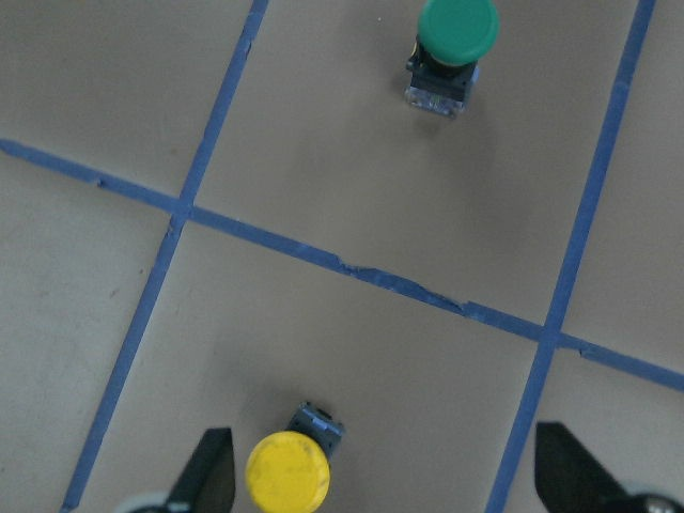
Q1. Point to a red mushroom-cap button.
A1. not in frame

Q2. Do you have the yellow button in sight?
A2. yep

